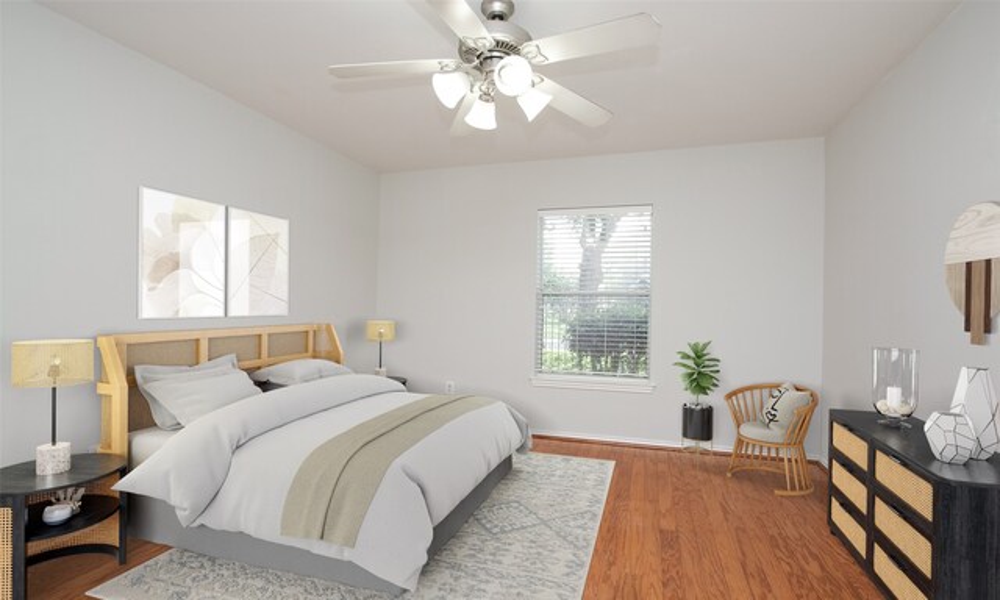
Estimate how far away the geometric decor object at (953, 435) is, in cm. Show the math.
Endpoints: (925, 437), (977, 437)
Real size ~ 20.5 cm
Apparent size = 977 - 925 = 52 px
Focal length ~ 500 px
Distance = focal length * real size / apparent size = 500 * 20.5 / 52 = 197.1 cm
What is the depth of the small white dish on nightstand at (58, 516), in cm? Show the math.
Endpoints: (42, 517), (74, 511)
Real size ~ 15.5 cm
Apparent size = sqrt((74 - 42)**2 + (517 - 511)**2) = 33 px
Distance = focal length * real size / apparent size = 500 * 15.5 / 33 = 234.8 cm
